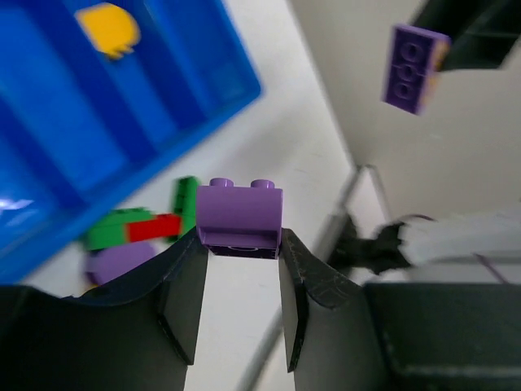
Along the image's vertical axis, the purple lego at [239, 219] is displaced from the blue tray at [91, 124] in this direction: down.
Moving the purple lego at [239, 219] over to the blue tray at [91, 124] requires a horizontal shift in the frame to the left.
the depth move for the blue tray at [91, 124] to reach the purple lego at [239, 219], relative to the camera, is closer
